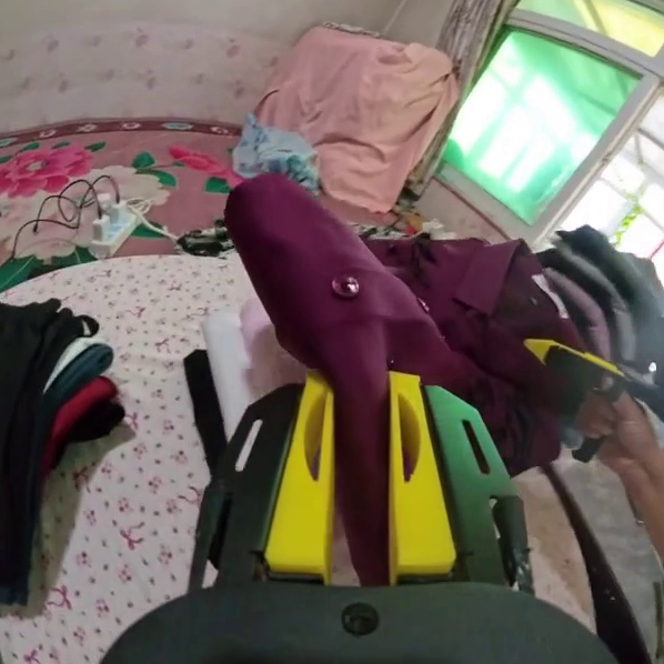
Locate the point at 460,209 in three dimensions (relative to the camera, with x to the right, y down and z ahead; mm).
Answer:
(666, -674, 1528)

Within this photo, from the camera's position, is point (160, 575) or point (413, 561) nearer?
point (413, 561)

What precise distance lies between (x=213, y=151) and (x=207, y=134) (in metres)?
0.316

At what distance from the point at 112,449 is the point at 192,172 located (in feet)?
3.967

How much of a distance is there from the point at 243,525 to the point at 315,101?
1.948m

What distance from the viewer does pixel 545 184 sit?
1.240 metres

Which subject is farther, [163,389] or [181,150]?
[181,150]

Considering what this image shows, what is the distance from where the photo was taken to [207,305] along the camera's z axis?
582 mm

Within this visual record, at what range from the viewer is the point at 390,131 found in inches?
56.17

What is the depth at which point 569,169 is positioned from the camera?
1.115 metres

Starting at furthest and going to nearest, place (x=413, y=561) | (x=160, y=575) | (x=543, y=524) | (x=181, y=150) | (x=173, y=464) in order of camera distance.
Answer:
(x=181, y=150) → (x=543, y=524) → (x=173, y=464) → (x=160, y=575) → (x=413, y=561)

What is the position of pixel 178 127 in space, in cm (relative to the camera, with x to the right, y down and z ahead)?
(-94.8, -126.5, 158.3)

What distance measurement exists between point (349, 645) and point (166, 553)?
389mm

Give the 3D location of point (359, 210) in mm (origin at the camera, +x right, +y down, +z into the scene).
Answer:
(124, -599, 1482)

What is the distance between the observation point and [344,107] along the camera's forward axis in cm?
135.9

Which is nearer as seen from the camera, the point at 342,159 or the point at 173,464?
the point at 173,464

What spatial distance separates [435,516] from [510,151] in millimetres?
1907

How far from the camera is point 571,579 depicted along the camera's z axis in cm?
39.3

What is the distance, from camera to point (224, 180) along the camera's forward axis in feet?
3.983

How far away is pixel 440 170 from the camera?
1661mm

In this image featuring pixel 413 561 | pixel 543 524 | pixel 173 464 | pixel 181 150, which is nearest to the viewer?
pixel 413 561

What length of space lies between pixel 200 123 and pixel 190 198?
1.193 m

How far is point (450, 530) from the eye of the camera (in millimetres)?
60
